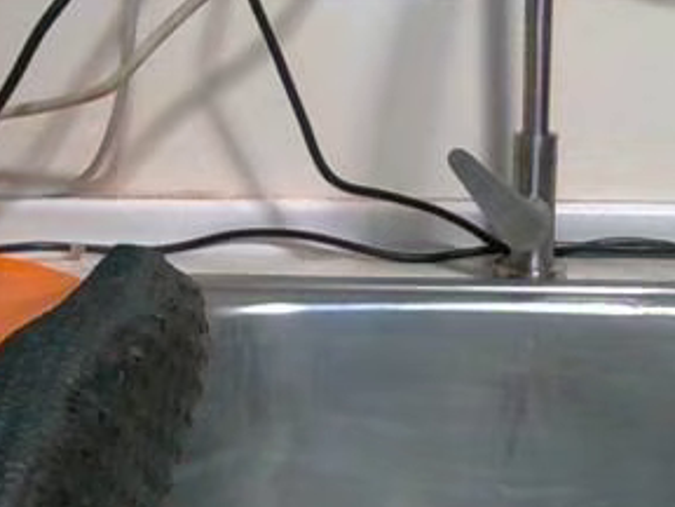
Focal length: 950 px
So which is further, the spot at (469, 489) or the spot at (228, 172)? the spot at (228, 172)
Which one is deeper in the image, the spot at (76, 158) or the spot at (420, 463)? the spot at (76, 158)
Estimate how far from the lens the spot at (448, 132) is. approx. 24.2 in
